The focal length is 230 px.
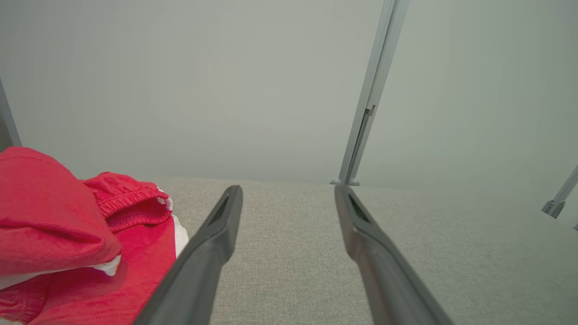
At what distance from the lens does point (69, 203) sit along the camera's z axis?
0.629 ft

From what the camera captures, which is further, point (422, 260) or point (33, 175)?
point (422, 260)

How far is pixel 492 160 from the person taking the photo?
854 mm

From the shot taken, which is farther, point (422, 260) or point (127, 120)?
point (127, 120)

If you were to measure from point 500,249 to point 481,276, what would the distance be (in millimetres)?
102

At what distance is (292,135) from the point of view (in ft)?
2.41

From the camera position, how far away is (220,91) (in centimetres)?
65.6

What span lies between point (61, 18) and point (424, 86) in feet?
3.21

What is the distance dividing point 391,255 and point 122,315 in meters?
0.22

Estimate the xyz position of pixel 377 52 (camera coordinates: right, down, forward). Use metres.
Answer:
(0.250, -0.312, 0.664)

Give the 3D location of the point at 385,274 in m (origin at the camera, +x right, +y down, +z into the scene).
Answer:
(0.027, 0.031, 0.062)

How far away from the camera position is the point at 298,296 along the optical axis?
0.23 m

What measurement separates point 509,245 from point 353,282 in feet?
1.02

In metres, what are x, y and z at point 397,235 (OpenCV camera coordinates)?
(0.166, 0.111, 0.345)

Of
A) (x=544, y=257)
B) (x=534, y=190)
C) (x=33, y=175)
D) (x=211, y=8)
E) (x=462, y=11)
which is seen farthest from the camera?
(x=534, y=190)

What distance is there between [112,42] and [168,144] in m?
0.28

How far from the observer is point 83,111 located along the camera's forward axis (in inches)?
24.88

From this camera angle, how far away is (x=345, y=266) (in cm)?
27.5

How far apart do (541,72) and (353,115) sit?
0.66m

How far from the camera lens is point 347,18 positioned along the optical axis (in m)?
0.62

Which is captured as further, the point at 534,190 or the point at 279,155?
the point at 534,190

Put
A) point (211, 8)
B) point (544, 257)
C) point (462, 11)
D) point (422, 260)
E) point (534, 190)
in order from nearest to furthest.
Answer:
1. point (422, 260)
2. point (544, 257)
3. point (211, 8)
4. point (462, 11)
5. point (534, 190)

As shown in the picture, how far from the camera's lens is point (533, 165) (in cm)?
87.9
